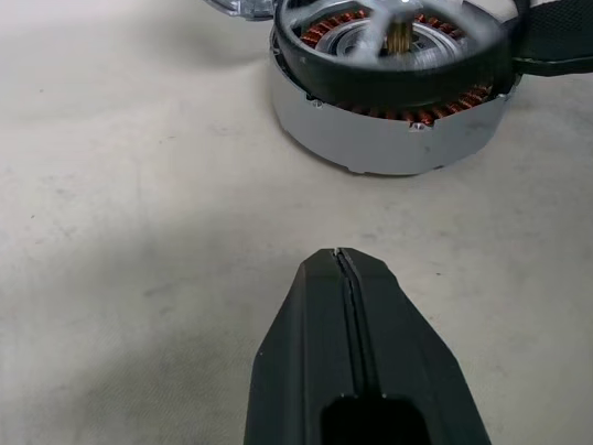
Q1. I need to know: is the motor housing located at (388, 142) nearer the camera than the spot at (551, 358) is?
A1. No

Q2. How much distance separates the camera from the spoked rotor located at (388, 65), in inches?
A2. Roughly 4.9 inches from the viewpoint.

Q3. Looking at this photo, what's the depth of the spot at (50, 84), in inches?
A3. Looks like 7.3 inches.

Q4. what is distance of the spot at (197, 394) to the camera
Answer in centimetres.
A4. Close to 10.8 centimetres.

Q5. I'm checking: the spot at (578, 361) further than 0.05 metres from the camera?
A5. Yes

